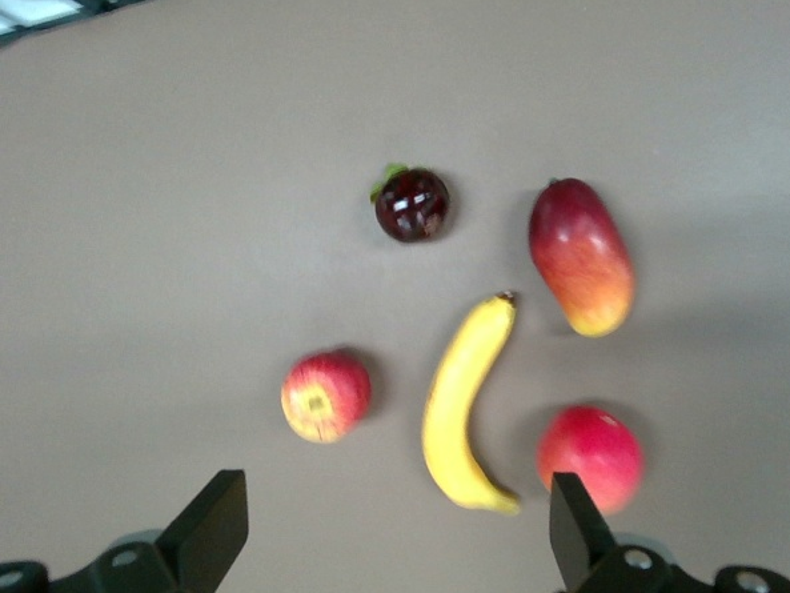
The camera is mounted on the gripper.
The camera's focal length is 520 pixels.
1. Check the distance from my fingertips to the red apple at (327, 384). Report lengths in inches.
10.1
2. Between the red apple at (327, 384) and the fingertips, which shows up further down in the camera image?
The fingertips
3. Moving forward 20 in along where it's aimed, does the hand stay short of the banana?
No
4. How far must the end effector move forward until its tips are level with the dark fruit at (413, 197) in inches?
9.6
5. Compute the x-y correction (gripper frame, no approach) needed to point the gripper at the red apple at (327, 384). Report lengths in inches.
left 2.8 and down 0.9
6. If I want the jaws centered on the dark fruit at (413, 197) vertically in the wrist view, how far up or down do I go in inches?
up 4.8
